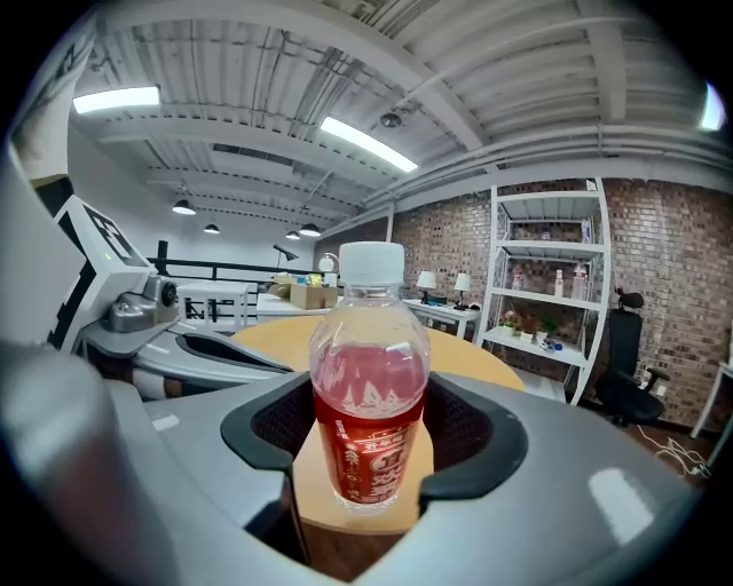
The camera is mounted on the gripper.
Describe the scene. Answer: A gripper is in front of a round wooden table in a large room with a white industrial ceiling and a brick wall. A bottle of reddish drink stands between its dark-padded jaws. White shelves, lamps, desks and a black office chair are in the background.
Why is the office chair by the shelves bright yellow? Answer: The office chair by the shelves is actually black, not yellow.
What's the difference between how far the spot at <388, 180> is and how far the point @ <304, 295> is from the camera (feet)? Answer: 7 ft
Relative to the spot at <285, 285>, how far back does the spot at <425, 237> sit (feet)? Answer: 5 ft
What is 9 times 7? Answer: Nine times seven is 63.
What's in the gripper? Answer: A plastic drink bottle
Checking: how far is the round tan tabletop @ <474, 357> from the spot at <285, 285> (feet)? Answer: 4 ft
